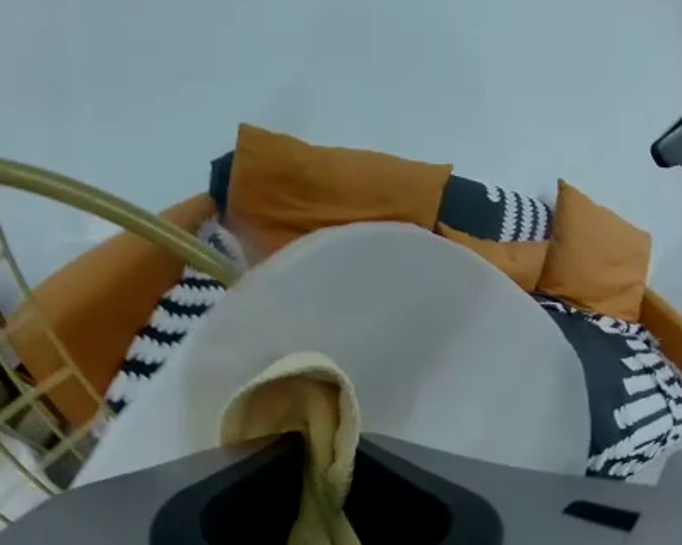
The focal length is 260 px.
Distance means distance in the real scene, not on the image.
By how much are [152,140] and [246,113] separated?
31.9cm

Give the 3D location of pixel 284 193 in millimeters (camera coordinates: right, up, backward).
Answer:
(-125, 180, -567)

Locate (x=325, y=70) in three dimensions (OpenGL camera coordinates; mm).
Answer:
(-32, 557, -625)

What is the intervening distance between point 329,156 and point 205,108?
1.378ft

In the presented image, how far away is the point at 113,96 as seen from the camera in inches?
22.31

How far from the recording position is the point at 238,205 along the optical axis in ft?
1.93

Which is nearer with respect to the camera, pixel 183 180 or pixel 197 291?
pixel 197 291

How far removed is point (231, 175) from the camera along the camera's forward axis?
60.1cm

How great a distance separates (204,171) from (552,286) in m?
1.14

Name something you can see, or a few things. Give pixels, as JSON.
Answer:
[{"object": "white cushion", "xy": [455, 327]}, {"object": "gold wire chair", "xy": [28, 175]}]

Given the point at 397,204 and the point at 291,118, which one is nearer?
the point at 397,204

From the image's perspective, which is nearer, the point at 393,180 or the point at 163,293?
the point at 163,293

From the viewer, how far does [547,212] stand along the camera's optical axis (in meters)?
0.77

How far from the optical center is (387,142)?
71.9cm

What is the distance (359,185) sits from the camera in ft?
1.88

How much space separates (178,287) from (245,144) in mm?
384

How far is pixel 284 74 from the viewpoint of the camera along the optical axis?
621 mm

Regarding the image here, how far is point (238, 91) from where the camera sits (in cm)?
62.8
